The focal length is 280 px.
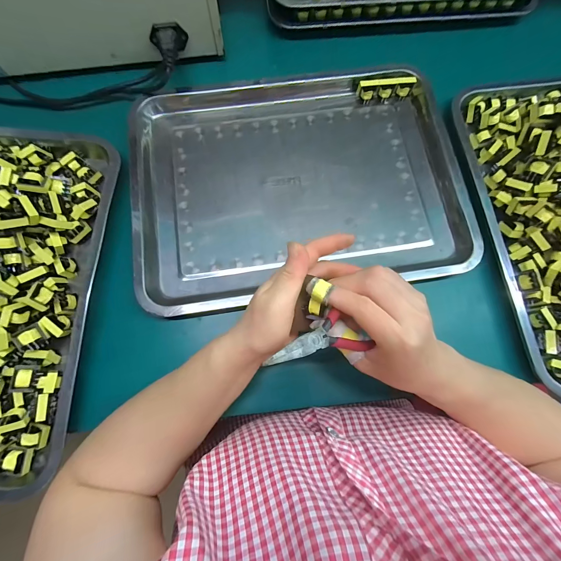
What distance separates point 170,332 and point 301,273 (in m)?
0.228

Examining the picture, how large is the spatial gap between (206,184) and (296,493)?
13.02 inches

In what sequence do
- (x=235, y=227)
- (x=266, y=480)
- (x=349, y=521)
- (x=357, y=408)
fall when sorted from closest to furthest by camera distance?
1. (x=349, y=521)
2. (x=266, y=480)
3. (x=357, y=408)
4. (x=235, y=227)

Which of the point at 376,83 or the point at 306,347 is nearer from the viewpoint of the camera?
the point at 306,347

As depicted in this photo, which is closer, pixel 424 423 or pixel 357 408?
pixel 424 423

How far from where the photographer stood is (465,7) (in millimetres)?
407

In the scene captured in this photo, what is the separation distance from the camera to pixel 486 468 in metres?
0.210

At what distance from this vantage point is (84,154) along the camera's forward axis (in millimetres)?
357

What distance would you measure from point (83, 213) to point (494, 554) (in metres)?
0.440

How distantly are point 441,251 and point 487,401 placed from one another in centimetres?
17.0

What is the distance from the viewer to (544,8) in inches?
19.14

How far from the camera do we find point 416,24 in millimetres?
438

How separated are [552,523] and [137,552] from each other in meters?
0.260

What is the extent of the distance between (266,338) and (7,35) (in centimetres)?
47.9

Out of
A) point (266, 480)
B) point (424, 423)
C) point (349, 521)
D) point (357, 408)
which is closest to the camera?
point (349, 521)

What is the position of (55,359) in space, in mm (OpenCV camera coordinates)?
(-236, 83, 295)

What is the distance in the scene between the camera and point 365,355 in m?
0.227

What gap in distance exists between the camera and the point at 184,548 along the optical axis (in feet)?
0.489

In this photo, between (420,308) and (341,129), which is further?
(341,129)

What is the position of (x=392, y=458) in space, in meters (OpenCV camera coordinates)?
(0.084, 0.134, 0.212)

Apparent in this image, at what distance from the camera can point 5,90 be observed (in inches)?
15.11

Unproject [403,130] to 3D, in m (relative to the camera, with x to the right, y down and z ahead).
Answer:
(0.165, -0.201, 0.378)

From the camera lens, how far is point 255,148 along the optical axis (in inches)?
14.55
